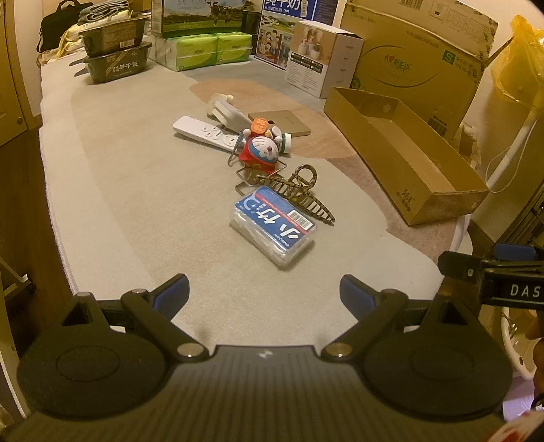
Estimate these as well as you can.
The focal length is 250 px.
Operator: The blue label length? Use cm.
Robot: About 7.5cm.
Operator: Quick one: depth of the white remote? Use cm.
Robot: About 37.5cm.
Operator: Is it the blue label or the Doraemon toy that's closer to the camera?
Robot: The blue label.
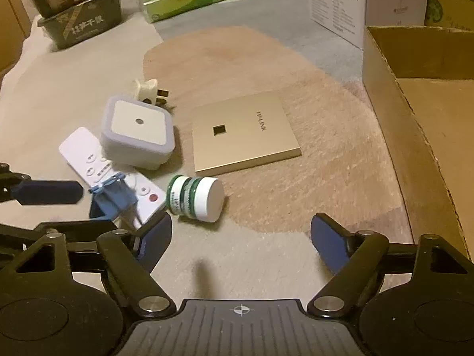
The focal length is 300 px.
Operator: Quick one: depth of the clip? Use cm.
Robot: About 19.6cm.
Operator: Is it the open cardboard box or the jar that's closer to the camera?
Robot: The open cardboard box.
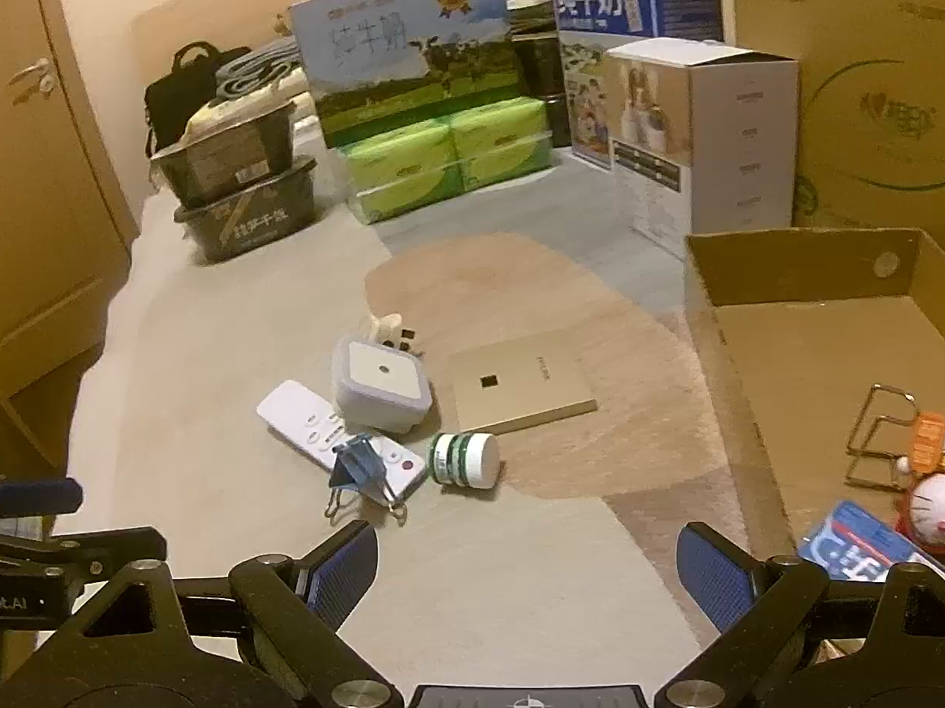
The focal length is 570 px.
Operator: Quick one: depth of the white remote? Use cm.
Robot: About 36.7cm.
Operator: Is it the open cardboard box located at (751,416) or the flat gold box located at (522,389) that's closer to the camera?
Robot: The open cardboard box.
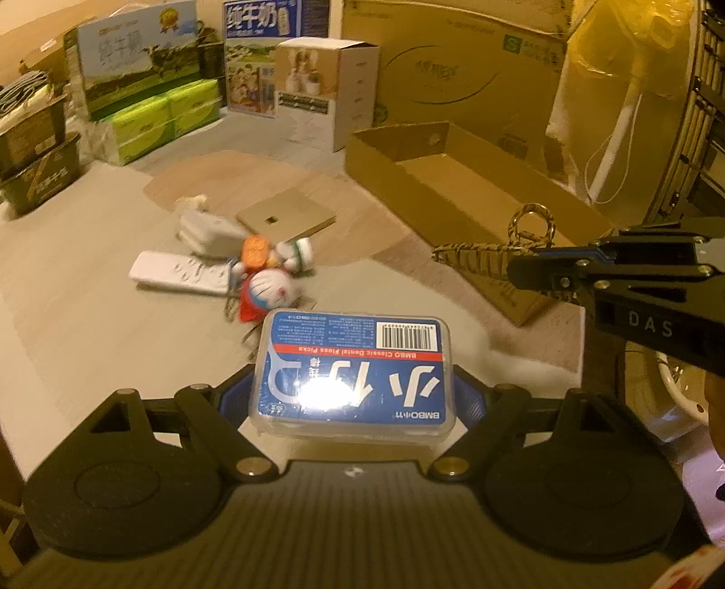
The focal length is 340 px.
Operator: Quick one: depth of the cardboard sheet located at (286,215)? Use cm.
Robot: About 38.5cm.
Operator: Is it the blue label or the white plug adapter that's closer to the camera?
Robot: The blue label.
